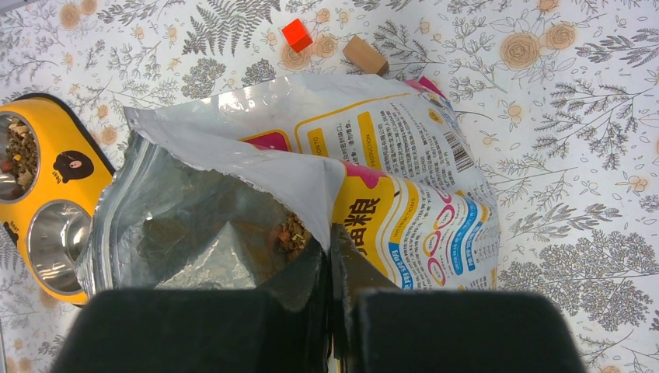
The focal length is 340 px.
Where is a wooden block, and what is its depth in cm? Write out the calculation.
Location: (360, 54)
Edges: (348, 43), (383, 73)
Span in pixels = sqrt((383 - 348)^2 + (73 - 43)^2) = 46 px
Real span: about 5.4 cm
Depth = focal length * real span / span in pixels = 340 * 5.4 / 46 = 39.9 cm
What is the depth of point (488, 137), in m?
0.38
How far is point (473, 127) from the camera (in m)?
0.38
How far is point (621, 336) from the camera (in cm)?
35.2
